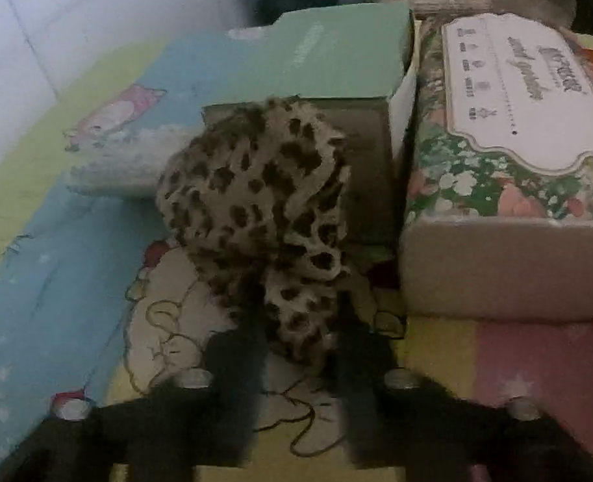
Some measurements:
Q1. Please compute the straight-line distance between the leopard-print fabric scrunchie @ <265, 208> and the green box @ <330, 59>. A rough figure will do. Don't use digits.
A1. sixty-four millimetres

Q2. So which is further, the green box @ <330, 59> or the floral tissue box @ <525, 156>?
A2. the green box

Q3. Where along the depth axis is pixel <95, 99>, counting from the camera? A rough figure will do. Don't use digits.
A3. three hundred seventeen millimetres

